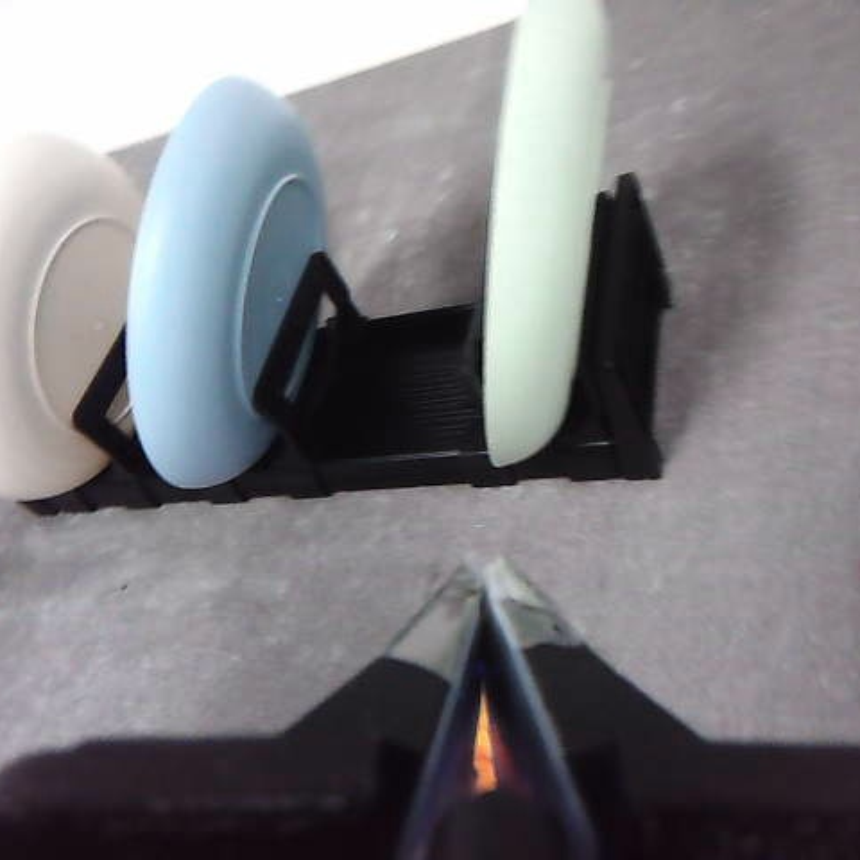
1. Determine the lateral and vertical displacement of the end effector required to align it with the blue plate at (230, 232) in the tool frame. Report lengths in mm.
101 left; 28 up
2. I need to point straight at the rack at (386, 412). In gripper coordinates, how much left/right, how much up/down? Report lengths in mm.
54 left; 82 down
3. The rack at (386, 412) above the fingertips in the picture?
yes
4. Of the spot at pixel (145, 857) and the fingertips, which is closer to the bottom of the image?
the spot at pixel (145, 857)
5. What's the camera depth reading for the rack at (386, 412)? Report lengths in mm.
447
